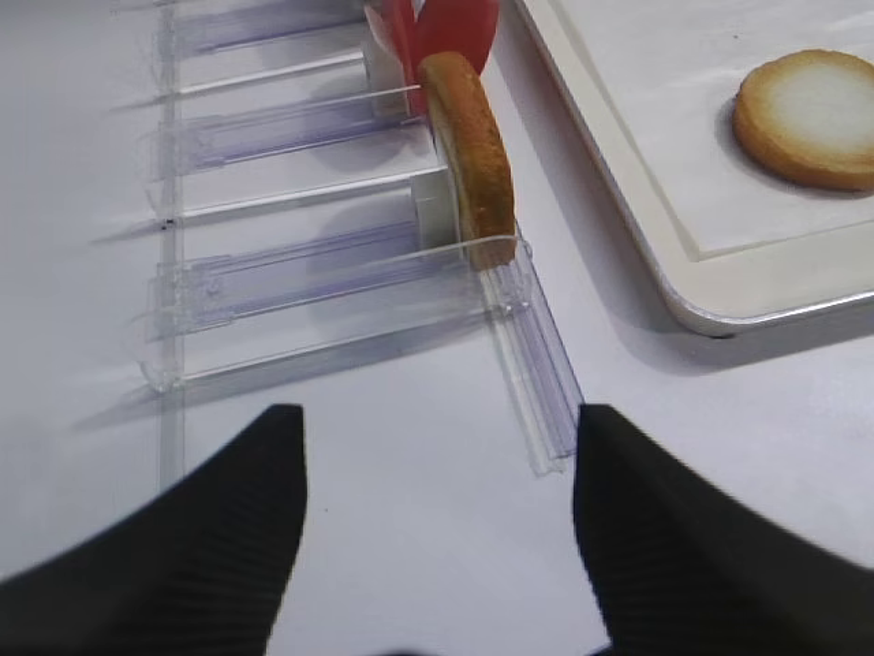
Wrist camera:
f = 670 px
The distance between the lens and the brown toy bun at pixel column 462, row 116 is 26.6 cm.
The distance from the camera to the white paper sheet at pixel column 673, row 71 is 41.1 cm.
